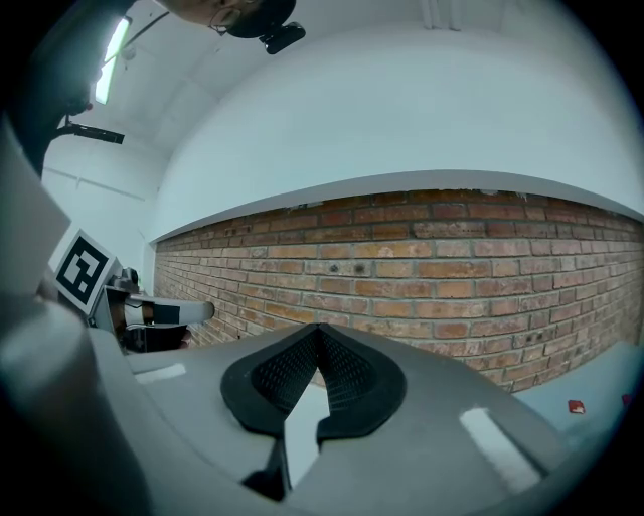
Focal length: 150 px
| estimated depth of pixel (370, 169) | 33.9 cm |
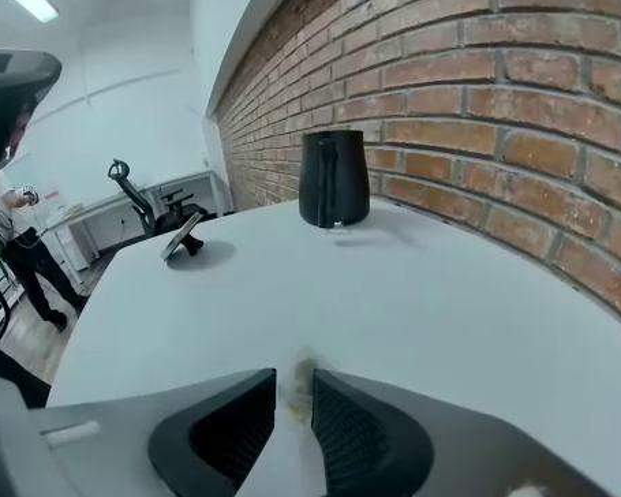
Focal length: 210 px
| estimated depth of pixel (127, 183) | 129.5 cm |
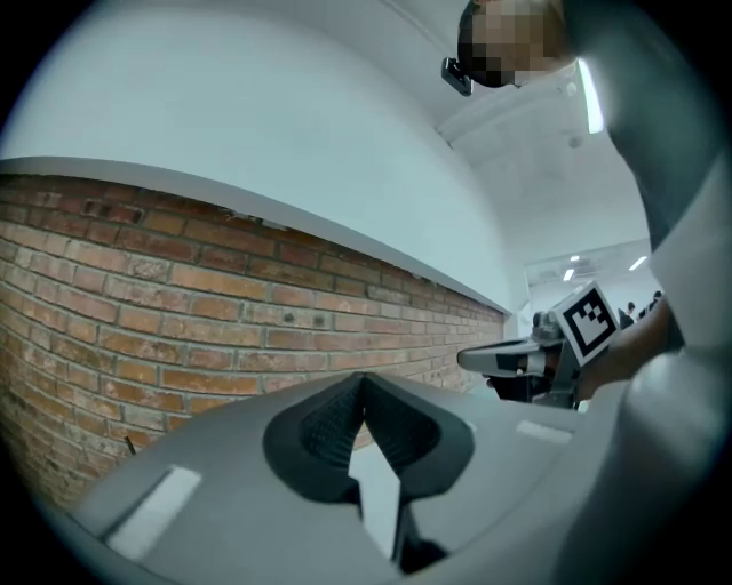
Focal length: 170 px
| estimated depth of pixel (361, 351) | 54.3 cm |
